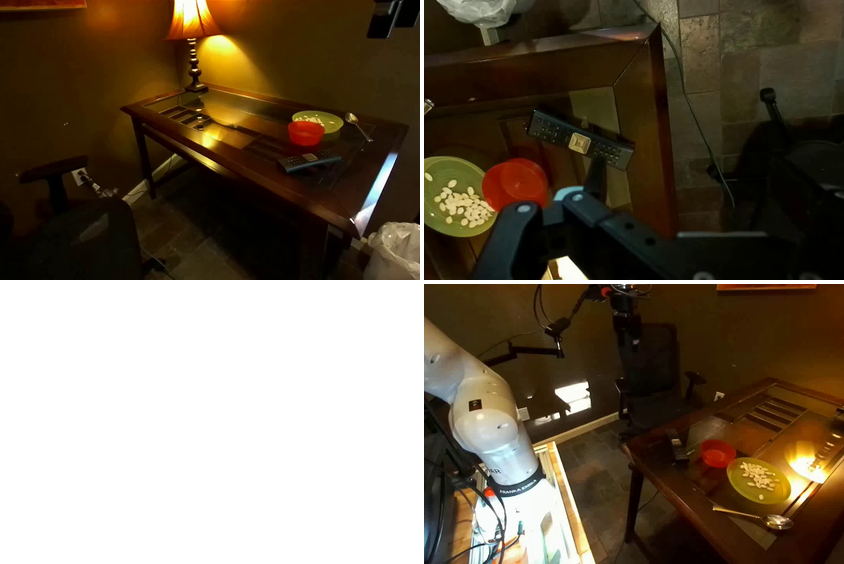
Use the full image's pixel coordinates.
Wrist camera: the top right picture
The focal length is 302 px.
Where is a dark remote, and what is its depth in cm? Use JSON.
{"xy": [580, 142], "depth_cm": 52.5}
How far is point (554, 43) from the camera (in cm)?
49.4
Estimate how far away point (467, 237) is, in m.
0.690
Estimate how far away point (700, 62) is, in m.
1.296
